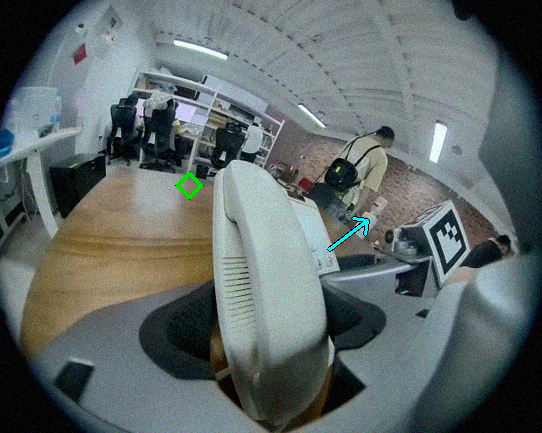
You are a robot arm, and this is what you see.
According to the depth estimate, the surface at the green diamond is 1.1 feet from the camera.
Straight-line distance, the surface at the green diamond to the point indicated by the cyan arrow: 10.1 feet.
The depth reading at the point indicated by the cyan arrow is 7.6 feet.
